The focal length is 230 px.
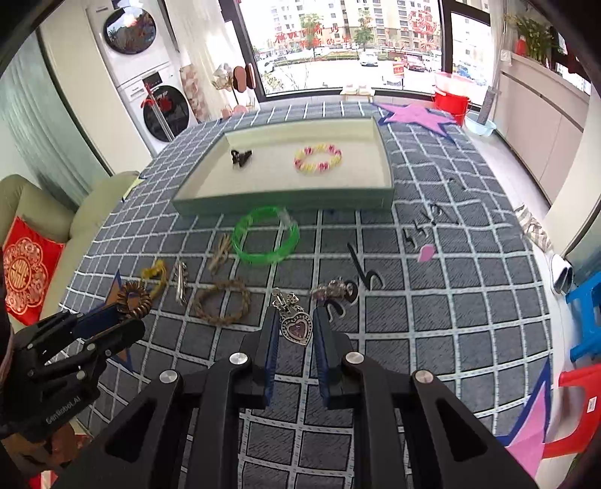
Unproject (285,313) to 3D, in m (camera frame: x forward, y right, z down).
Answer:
(0.130, -0.005, 0.033)

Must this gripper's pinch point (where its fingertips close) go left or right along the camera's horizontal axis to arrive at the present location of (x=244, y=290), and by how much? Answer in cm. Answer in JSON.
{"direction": "left", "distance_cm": 4.9}

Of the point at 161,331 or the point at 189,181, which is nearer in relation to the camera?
the point at 161,331

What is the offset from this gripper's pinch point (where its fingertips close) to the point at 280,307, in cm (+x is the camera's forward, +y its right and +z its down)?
(0.5, -0.9, -0.7)

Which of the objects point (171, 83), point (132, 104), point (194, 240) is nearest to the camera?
point (194, 240)

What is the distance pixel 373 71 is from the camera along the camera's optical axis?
4.747 feet

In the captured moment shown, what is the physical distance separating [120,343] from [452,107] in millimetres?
2100

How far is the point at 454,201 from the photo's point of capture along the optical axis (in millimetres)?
236

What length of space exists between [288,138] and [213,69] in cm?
188.2

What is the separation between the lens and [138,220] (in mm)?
349

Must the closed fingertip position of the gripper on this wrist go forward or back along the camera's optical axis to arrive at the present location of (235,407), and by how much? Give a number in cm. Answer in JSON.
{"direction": "back", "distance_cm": 7.2}

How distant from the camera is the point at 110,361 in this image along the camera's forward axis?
198 mm

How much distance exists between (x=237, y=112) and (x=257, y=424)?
6.671 feet

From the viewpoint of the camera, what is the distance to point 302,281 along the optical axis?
0.217 m

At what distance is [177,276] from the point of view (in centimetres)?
25.0

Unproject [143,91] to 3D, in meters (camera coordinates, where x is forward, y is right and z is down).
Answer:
(1.052, -1.069, -1.168)

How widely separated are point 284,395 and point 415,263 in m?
0.169

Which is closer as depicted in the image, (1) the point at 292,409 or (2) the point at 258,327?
(1) the point at 292,409

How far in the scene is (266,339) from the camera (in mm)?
84

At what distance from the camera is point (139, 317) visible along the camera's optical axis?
0.155 meters

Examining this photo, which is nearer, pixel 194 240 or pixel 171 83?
pixel 194 240

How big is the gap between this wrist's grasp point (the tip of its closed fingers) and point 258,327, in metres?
0.082

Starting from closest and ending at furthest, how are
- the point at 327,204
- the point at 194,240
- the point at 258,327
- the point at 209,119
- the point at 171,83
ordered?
the point at 258,327, the point at 327,204, the point at 194,240, the point at 171,83, the point at 209,119

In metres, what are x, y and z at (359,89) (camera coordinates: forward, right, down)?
(1.444, 0.522, -1.339)

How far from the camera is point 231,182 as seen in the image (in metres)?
0.334

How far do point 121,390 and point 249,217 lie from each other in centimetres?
26.5

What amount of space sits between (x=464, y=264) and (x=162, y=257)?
1.188ft
